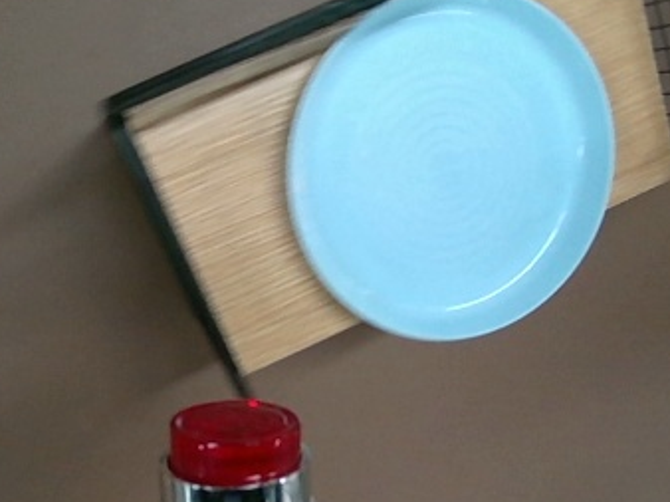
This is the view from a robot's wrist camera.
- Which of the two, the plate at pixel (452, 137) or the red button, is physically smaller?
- The red button.
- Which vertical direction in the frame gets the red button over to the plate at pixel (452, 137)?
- Up.
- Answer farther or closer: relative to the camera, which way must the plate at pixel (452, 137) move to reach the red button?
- Closer.
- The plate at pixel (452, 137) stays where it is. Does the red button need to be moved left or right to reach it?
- Right.
